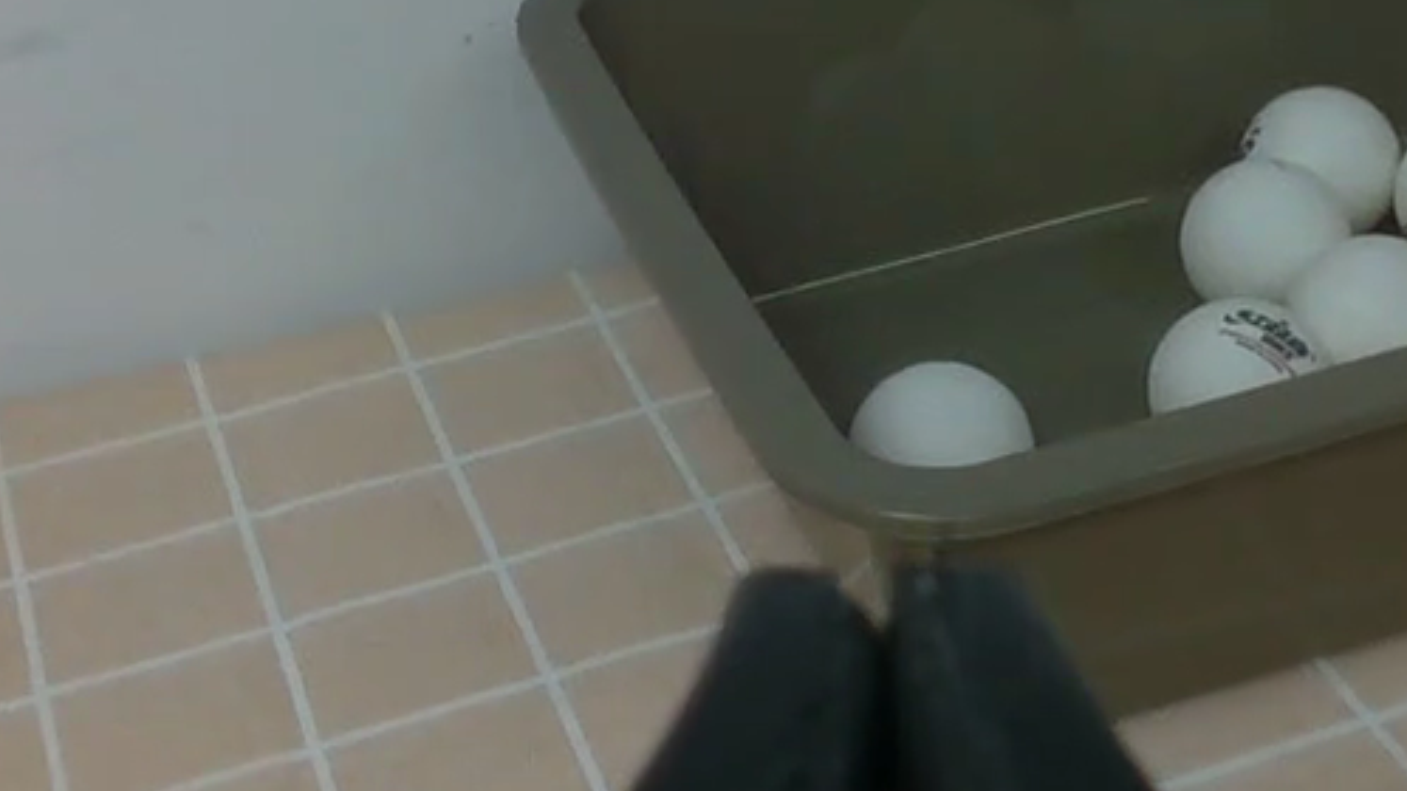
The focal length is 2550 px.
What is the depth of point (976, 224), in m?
0.658
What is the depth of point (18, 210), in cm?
60.9
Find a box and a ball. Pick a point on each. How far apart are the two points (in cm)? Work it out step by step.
Box: at (908, 94), depth ~ 63.6 cm
Ball: at (1323, 128), depth ~ 63.5 cm
Gap across the image ~ 10.4 cm
Depth gap = 63.6 - 63.5 = 0.1 cm
Distance = sqrt(gap across the image**2 + depth gap**2) = sqrt(10.4**2 + 0.1**2) = 10.4 cm
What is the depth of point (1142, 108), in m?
0.661
